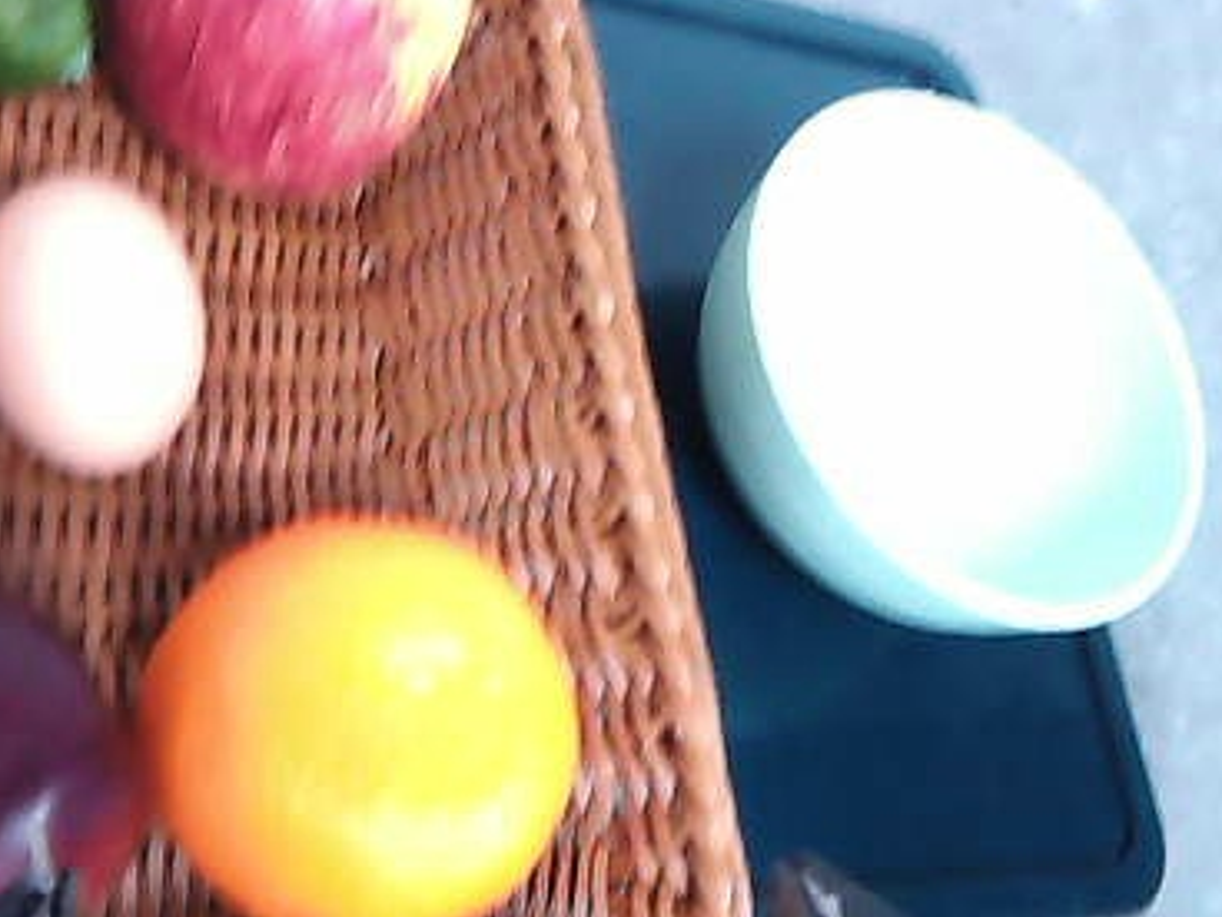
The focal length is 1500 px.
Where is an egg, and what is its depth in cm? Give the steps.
Location: (81, 280)
Endpoints: (84, 177), (84, 473)
Apparent span = 473 − 177 = 296 px
Actual span ≈ 5.6 cm
Distance = focal length × actual span ÷ apparent span = 1500 × 5.6 ÷ 296 = 28.4 cm
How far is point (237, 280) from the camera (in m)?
0.332
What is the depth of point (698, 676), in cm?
28.7
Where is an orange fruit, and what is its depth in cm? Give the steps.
Location: (353, 712)
Endpoints: (241, 554), (483, 916)
Apparent span = √((483 − 241)² + (916 − 554)²) = 435 px
Actual span ≈ 7.4 cm
Distance = focal length × actual span ÷ apparent span = 1500 × 7.4 ÷ 435 = 25.5 cm
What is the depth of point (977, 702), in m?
0.406
